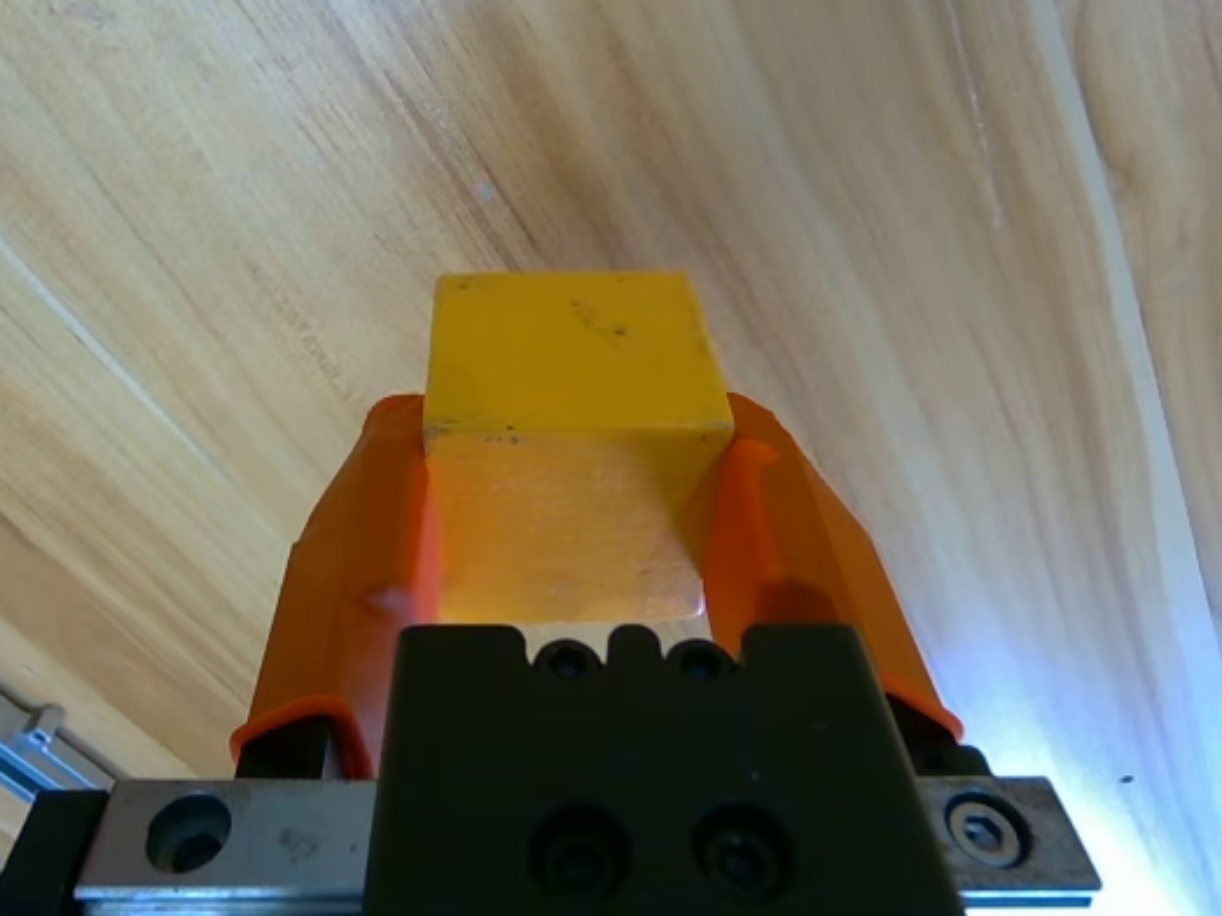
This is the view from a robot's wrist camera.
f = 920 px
From this photo, how wide is the yellow cube? [centimetres] Roughly is fine. Return JSON.
=> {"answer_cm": 4}
the depth at the yellow cube? [centimetres] Roughly is fine. Return JSON.
=> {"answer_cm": 12}
